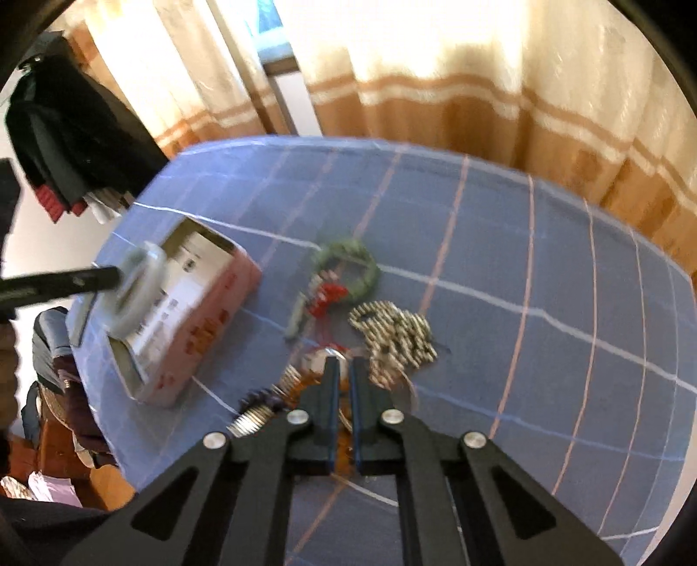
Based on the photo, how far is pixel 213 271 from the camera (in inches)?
11.87

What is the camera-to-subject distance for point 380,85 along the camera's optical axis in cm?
47.7

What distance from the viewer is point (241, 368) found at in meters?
0.236

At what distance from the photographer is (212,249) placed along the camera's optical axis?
319 millimetres

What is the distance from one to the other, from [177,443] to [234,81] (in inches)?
34.62

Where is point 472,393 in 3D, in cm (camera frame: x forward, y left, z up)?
(18.0, -10.2, -7.5)

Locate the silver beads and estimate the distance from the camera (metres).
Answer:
[396, 330], 0.211 metres

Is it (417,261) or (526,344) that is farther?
(417,261)

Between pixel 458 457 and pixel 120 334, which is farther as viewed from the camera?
pixel 120 334

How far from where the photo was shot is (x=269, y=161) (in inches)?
15.16

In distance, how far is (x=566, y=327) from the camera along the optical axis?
0.177 meters

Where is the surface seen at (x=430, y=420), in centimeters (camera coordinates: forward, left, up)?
(17.9, -6.8, -9.4)

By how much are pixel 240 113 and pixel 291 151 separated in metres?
0.506

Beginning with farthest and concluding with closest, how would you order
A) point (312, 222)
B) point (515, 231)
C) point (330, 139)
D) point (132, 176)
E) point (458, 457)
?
point (132, 176) → point (330, 139) → point (312, 222) → point (515, 231) → point (458, 457)

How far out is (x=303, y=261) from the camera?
0.276m

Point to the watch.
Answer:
[320,361]

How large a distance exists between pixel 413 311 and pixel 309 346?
0.314 ft

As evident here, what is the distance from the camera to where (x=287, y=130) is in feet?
2.667

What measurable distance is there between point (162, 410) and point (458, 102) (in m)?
0.837
